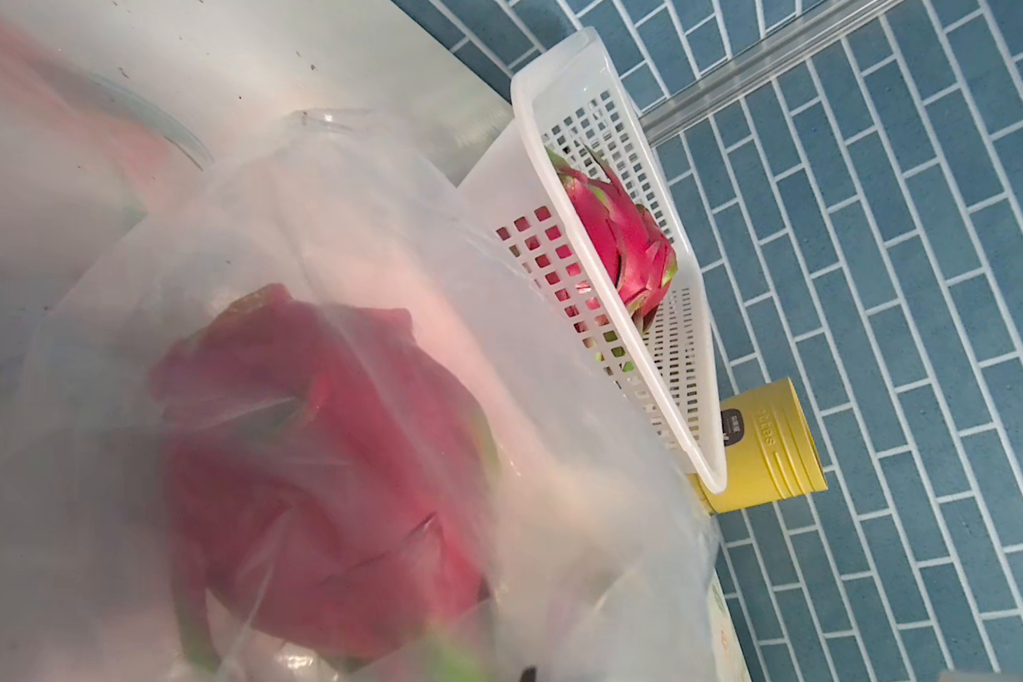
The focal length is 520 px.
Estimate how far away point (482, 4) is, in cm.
44.8
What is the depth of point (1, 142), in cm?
15.3
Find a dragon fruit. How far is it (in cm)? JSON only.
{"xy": [634, 249], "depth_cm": 39.1}
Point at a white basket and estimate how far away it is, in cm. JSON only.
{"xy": [572, 105], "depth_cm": 49.7}
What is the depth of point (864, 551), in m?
0.62
